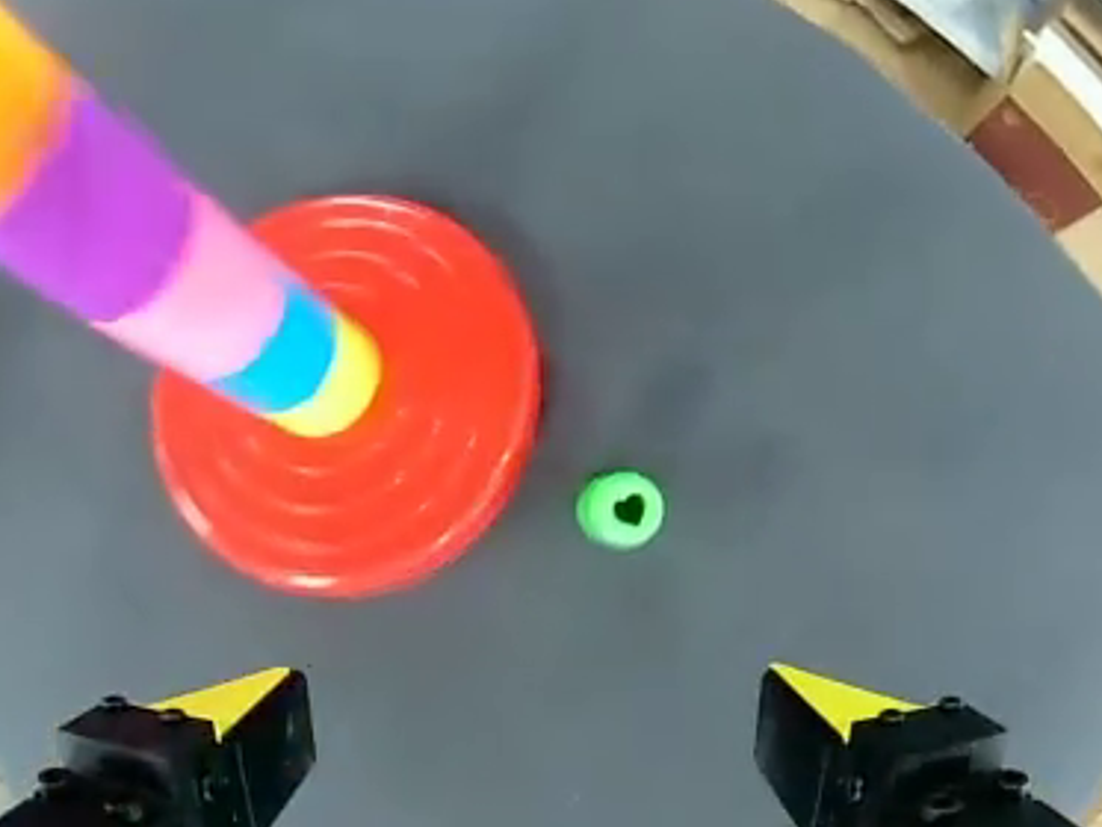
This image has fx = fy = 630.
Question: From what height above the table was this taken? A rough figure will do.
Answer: The camera is at 262 millimetres.

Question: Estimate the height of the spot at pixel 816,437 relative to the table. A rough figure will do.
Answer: Its height is 0 millimetres.

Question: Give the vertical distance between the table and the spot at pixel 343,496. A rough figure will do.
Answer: It's 23 millimetres up.

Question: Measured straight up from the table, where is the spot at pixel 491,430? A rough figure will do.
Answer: Its height is 20 millimetres.

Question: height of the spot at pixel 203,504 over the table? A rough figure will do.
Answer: Its height is 20 millimetres.

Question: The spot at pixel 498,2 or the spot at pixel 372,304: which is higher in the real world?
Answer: The spot at pixel 372,304 is higher.

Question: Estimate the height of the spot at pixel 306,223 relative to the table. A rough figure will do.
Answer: It's 21 millimetres up.

